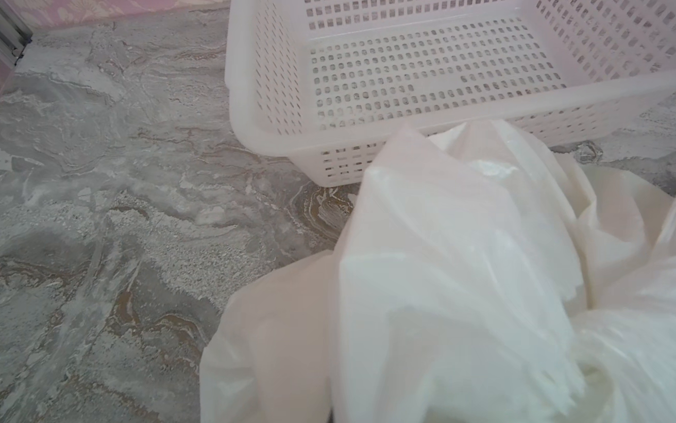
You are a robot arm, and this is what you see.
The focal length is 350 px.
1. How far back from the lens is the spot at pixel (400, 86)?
around 35.3 cm
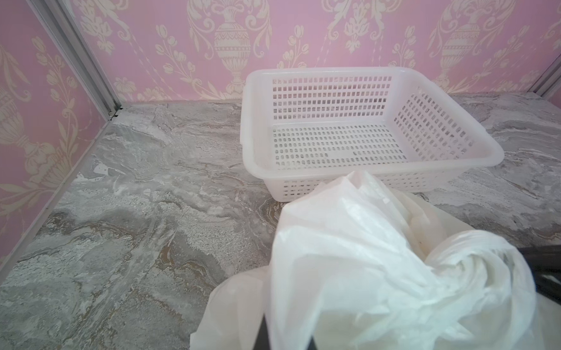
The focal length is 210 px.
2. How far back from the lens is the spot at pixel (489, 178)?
around 38.9 cm
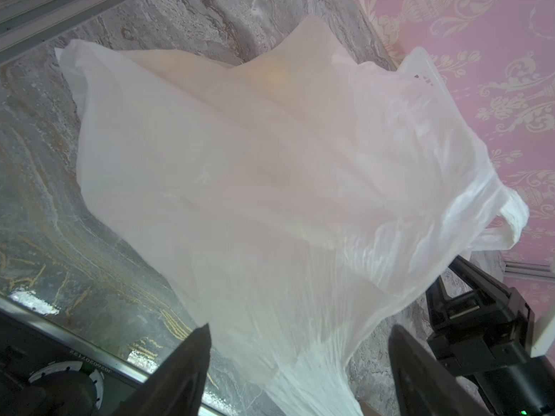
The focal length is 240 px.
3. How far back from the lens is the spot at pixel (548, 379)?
around 16.7 cm
